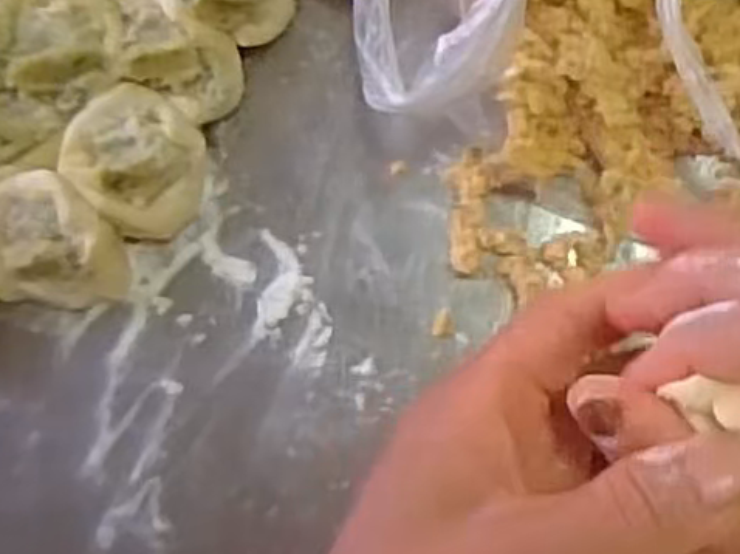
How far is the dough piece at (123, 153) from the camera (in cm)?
37.2
